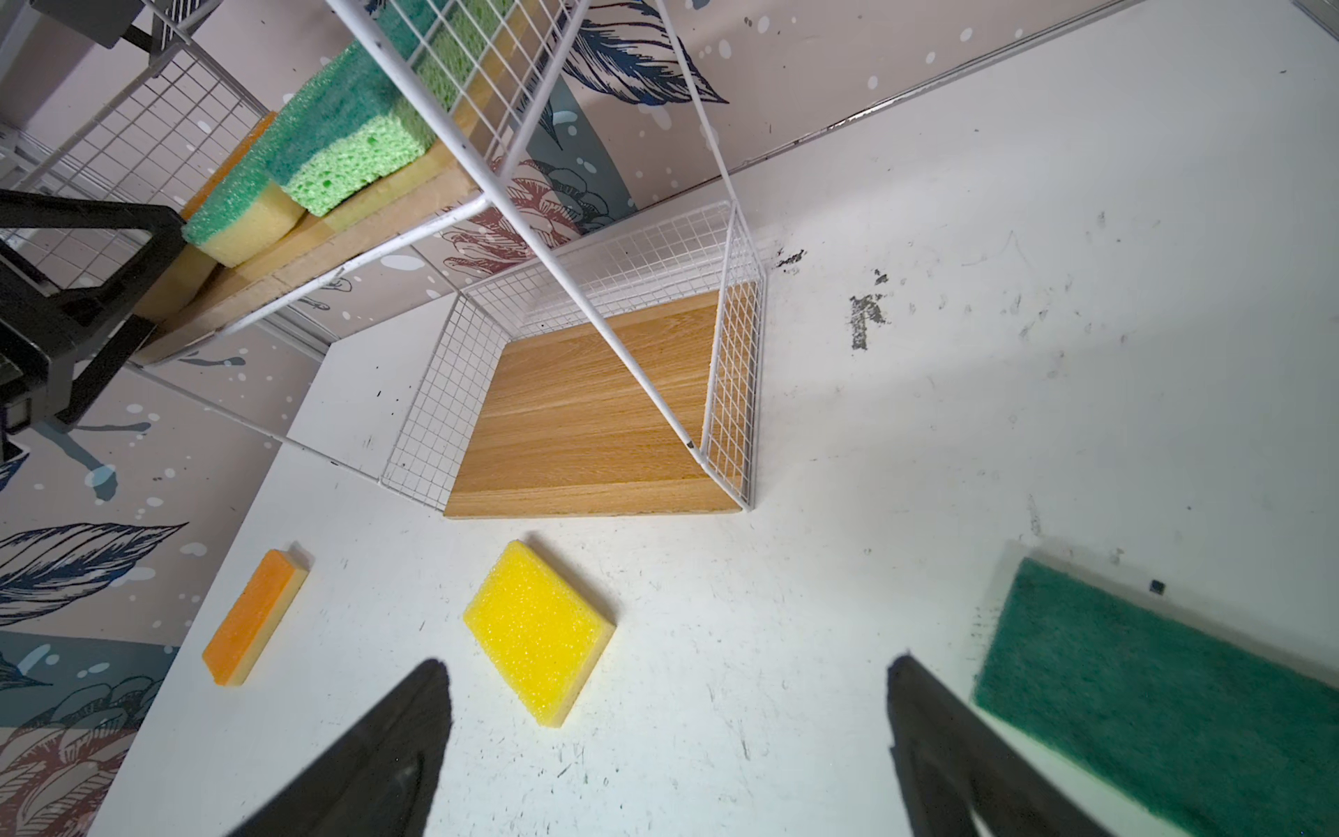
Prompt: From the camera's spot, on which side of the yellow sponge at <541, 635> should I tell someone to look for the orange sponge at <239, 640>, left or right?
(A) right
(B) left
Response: (B)

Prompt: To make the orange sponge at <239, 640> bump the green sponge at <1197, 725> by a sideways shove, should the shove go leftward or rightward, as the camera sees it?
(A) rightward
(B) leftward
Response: (A)

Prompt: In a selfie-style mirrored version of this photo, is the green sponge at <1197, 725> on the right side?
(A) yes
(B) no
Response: (B)

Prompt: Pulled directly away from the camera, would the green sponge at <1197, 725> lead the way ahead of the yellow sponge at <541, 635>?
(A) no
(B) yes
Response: (A)

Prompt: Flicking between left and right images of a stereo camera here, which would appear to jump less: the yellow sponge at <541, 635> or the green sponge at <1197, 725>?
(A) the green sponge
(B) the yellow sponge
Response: (B)

